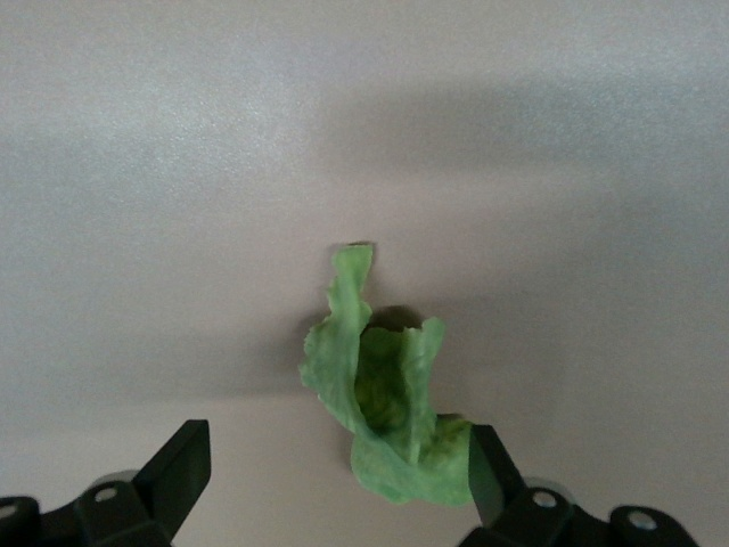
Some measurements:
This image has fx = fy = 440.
(1) How far must you still advance to be level with the wrinkly lettuce?
A) 3 cm B) 13 cm C) 6 cm
Solution: A
(2) The wrinkly lettuce - right of the hand or not?
A) Yes B) No
Solution: A
(3) Give the up/down error between the gripper's forward axis and the wrinkly lettuce, measured in the wrist camera view. (in centimetres) No need to be exact.
Solution: Up by 2 cm
